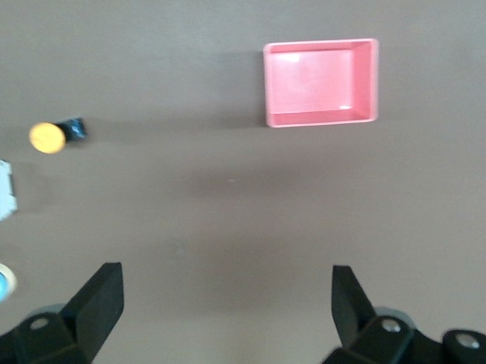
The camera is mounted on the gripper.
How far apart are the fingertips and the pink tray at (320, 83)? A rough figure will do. Around 41cm to the pink tray at (320, 83).
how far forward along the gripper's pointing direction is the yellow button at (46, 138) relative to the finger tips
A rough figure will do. Approx. 29cm.
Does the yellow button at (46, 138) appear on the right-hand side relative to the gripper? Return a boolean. False
